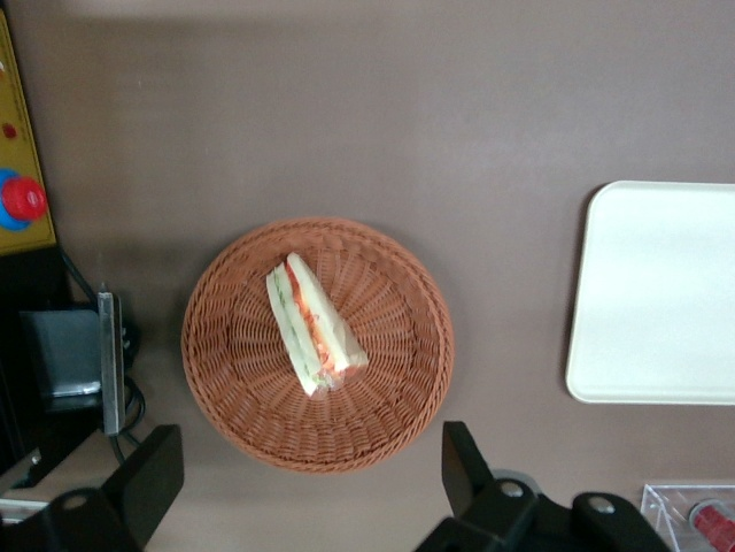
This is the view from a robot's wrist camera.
### How far apart are the fingertips and the sandwich (centimeters)?
approximately 26.7 cm

### Measure how far the basket @ (396, 392) is from the gripper's fingertips. In centimeters, please.
approximately 38.2 cm

